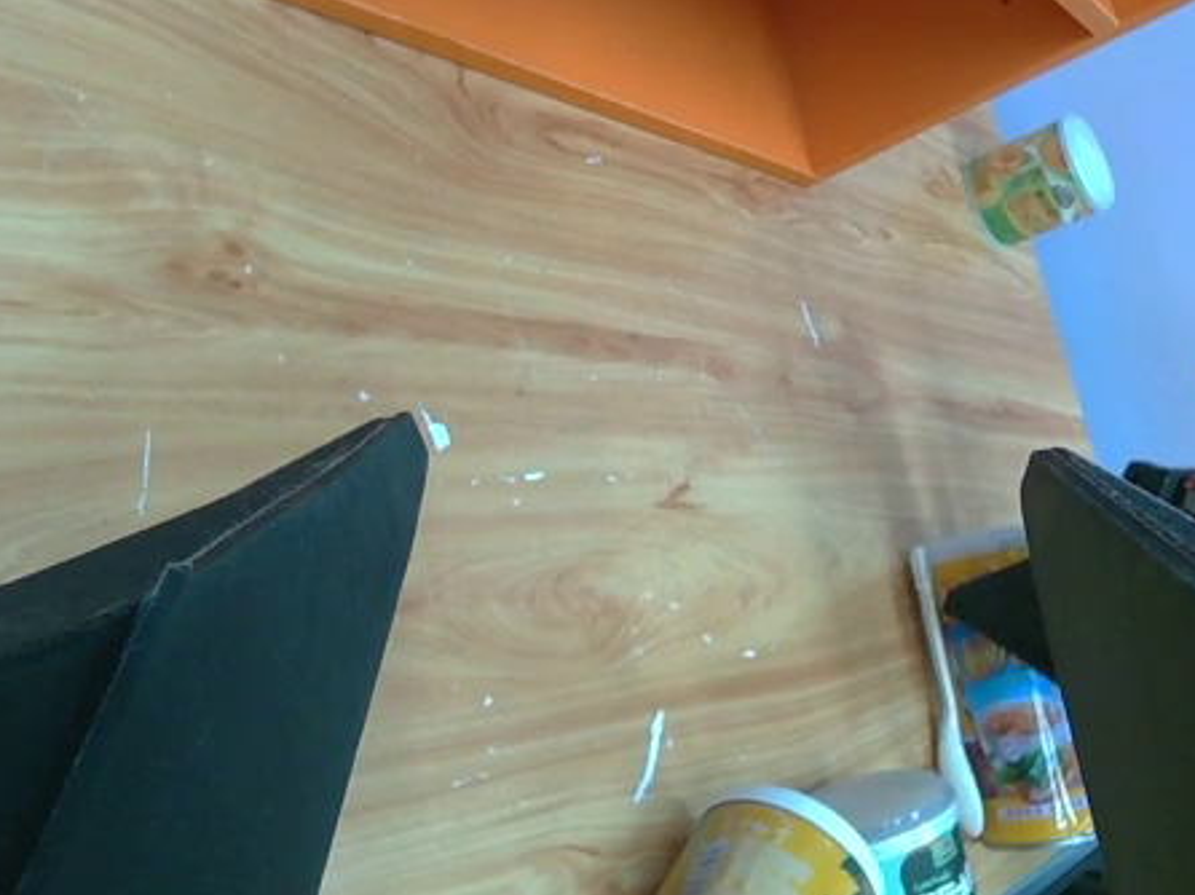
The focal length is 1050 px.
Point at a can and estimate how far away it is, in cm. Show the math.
Location: (775, 877)
Endpoints: (671, 872), (877, 872)
Span in the image = 877 - 671 = 206 px
True span ~ 6.6 cm
Depth = focal length * true span / span in the image = 1050 * 6.6 / 206 = 33.6 cm
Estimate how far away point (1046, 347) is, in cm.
82.3
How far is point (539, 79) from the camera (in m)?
0.432
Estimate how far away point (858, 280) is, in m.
0.611
